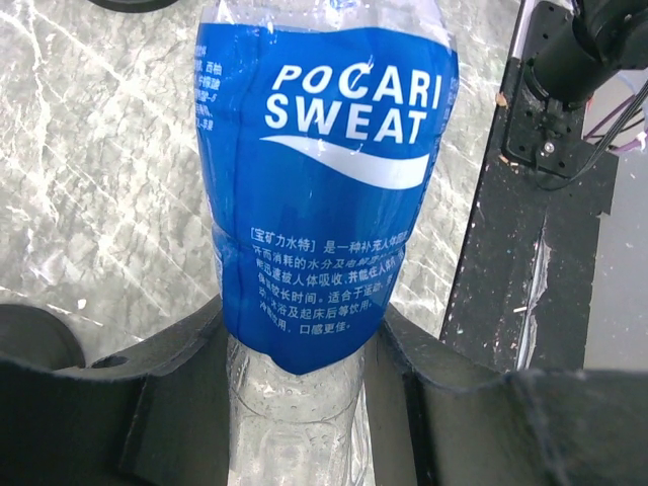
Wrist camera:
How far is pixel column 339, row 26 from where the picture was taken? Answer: about 66 millimetres
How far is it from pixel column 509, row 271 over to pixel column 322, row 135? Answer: about 307 millimetres
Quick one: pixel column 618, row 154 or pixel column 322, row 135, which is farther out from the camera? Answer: pixel column 618, row 154
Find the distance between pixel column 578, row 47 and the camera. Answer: about 326 millimetres
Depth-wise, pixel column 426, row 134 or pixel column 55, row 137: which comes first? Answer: pixel column 426, row 134
